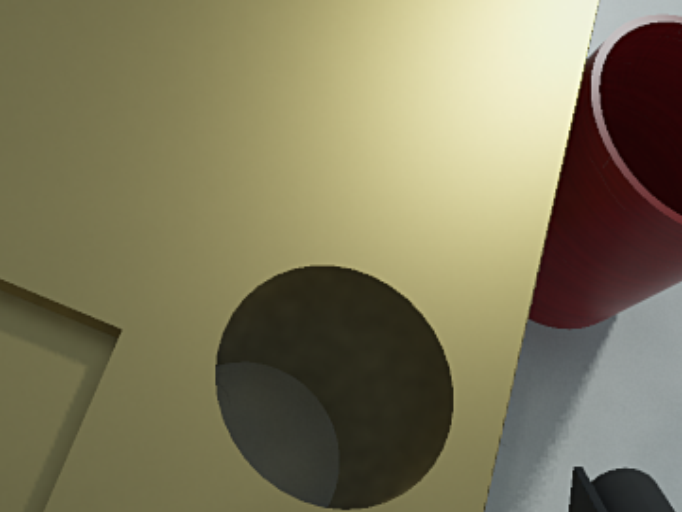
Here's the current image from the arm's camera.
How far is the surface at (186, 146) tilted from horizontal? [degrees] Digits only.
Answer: 0
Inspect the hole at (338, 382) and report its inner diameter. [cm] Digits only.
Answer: 3.9
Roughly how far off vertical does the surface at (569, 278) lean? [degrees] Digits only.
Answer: 2
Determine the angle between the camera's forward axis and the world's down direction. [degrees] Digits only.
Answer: 31
